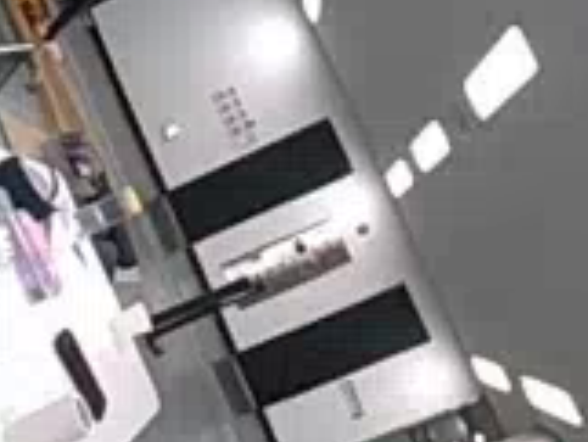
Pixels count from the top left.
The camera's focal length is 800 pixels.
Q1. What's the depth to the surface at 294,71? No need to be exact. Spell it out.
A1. thirty feet

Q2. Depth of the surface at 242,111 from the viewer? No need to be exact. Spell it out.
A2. twenty-nine feet

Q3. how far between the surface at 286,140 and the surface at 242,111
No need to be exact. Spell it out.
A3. two feet

